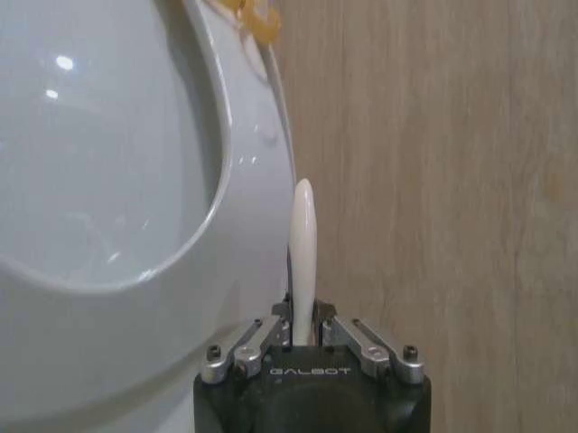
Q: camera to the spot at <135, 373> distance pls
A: 217 millimeters
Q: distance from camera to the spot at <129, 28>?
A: 287 millimeters
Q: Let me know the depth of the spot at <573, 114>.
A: 379 millimeters
